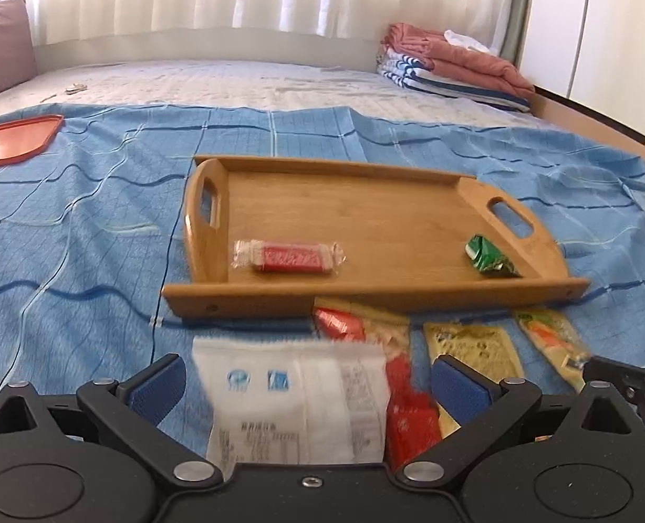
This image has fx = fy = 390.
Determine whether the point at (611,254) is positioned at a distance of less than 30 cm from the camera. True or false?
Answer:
false
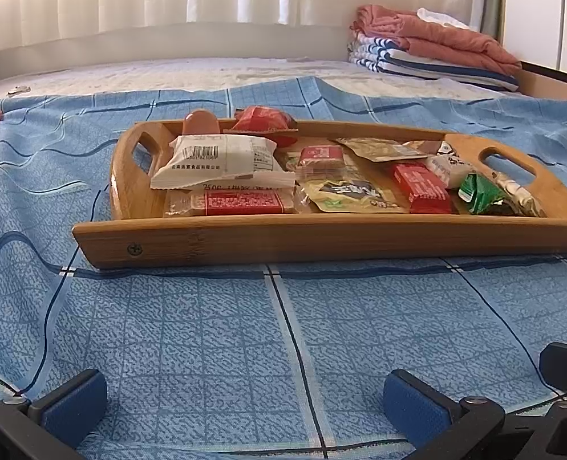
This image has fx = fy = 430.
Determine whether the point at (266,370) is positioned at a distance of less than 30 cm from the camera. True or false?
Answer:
true
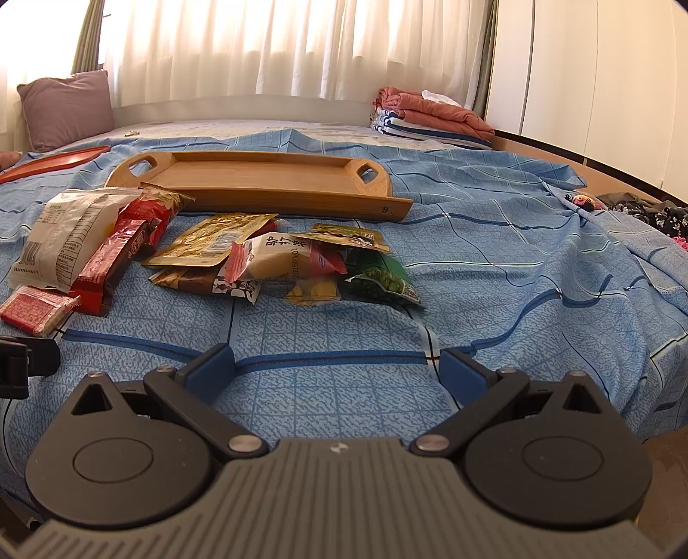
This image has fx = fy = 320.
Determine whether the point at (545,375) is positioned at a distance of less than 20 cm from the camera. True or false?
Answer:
true
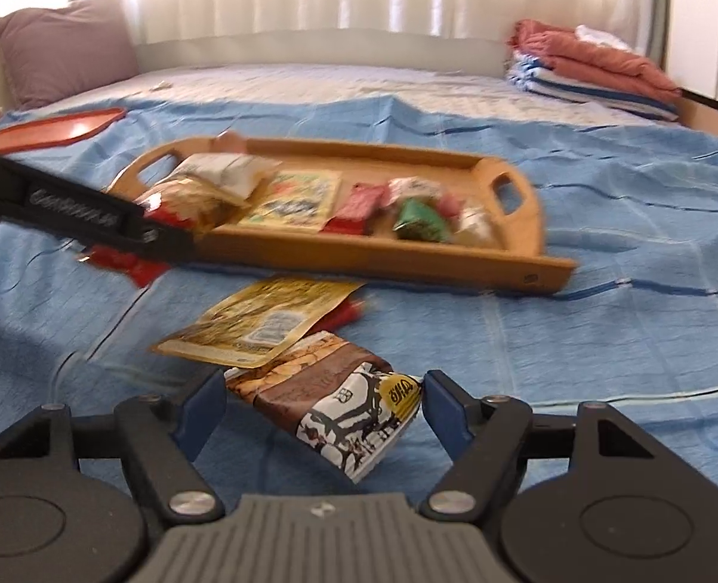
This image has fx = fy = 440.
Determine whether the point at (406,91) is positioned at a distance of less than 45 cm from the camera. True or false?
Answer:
false
